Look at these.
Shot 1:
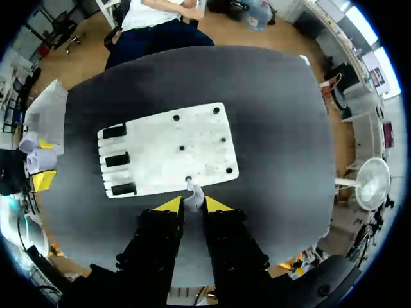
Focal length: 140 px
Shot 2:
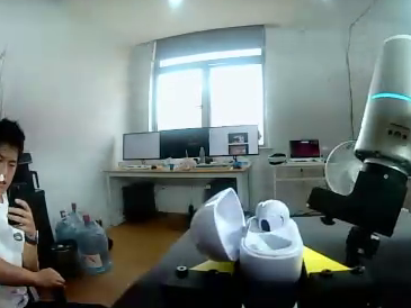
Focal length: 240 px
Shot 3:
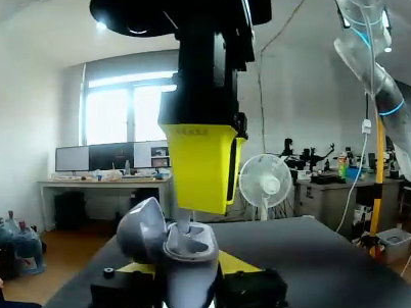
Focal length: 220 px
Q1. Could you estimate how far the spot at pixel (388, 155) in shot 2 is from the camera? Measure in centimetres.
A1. 20.0 cm or so.

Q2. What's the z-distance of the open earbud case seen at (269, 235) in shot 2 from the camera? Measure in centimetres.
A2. Somewhere near 9.9 cm.

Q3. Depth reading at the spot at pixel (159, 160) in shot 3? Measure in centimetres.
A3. 257.1 cm or so.

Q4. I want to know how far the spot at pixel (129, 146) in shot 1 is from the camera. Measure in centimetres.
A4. The spot at pixel (129, 146) in shot 1 sits about 26.0 cm away.

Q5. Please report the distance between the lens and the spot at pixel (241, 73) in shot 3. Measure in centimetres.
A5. It's about 288.7 cm away.

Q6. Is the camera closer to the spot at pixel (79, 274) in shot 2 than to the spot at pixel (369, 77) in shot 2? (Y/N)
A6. Y

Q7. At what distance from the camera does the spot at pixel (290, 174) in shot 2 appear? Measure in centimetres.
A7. Approximately 239.4 cm.

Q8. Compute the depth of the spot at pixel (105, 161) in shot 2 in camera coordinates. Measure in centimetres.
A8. Around 282.1 cm.

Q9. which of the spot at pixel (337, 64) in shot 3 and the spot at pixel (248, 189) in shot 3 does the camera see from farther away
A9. The spot at pixel (337, 64) in shot 3 is further away.

